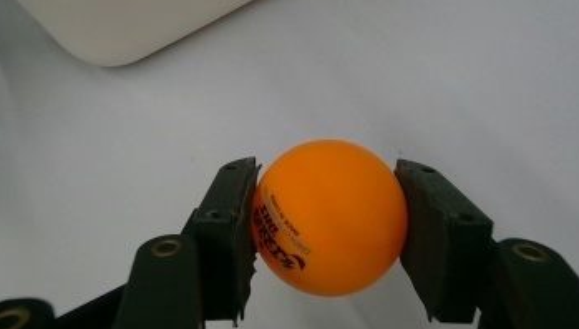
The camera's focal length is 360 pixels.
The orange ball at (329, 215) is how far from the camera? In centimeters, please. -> 7.5
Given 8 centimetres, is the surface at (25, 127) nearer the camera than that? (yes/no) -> No
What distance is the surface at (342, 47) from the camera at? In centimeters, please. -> 20.8
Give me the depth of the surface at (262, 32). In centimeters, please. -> 21.8
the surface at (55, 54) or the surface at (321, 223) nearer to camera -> surface at (321, 223)
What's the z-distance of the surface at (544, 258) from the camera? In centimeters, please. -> 6.6
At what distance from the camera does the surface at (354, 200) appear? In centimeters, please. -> 7.6
